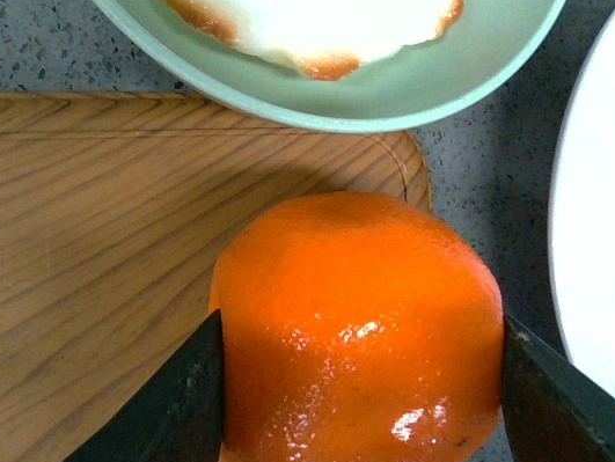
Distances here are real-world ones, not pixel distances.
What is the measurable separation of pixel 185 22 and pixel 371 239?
7.1cm

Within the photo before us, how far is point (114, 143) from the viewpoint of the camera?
12.6 centimetres

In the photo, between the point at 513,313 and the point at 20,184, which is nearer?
the point at 20,184

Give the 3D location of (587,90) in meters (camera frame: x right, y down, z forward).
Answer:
(0.090, -0.045, 0.147)

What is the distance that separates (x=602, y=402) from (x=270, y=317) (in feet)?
0.186

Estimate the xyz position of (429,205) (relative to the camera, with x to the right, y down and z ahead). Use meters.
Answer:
(0.041, -0.009, 0.157)

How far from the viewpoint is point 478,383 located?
0.086m

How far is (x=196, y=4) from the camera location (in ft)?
0.370

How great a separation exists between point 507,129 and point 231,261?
5.18 inches

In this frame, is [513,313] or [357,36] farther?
[513,313]

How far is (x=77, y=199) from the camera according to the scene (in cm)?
12.4

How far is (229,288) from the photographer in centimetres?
9.4

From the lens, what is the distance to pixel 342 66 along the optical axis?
12.7cm

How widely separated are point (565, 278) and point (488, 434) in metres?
0.075

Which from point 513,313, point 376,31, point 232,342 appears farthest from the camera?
point 513,313

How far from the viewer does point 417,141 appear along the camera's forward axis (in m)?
0.160

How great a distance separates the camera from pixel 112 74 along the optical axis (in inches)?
5.37

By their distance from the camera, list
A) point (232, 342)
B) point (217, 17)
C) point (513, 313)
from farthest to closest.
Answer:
point (513, 313) > point (217, 17) > point (232, 342)

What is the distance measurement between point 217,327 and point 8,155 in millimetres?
76

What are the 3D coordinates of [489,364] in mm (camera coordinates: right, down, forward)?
(35, 26, 88)

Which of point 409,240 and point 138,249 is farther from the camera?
point 138,249

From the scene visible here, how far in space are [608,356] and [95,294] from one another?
0.536 feet

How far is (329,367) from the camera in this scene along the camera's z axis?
3.19 inches
